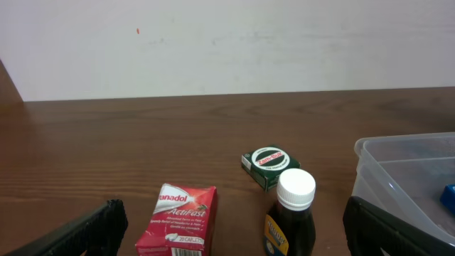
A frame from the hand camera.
Looking at the image, how far left or right of the fingertips is the small green box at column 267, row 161 in centimetres?
Right 5.7 cm.
Looking at the image, how far left or right of the fingertips is the bottle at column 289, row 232 in centimetres?
Right 5.3 cm.
Looking at the image, how far left or right of the fingertips is the white cap in centimetres?
Right 5.3 cm.
